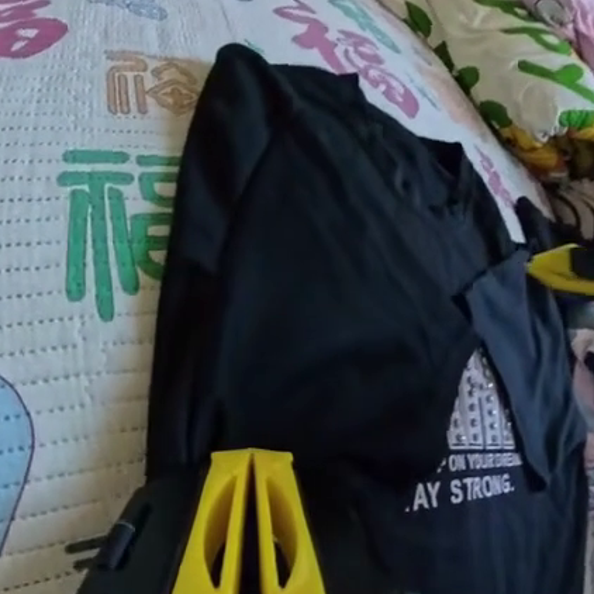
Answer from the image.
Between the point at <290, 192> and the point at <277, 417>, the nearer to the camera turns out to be the point at <277, 417>.
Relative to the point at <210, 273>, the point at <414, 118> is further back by 321 millimetres.
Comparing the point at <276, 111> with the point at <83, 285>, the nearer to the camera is the point at <83, 285>.
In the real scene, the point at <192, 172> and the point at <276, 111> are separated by 119 millimetres, point to point.
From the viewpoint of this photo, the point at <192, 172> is 262 millimetres away.
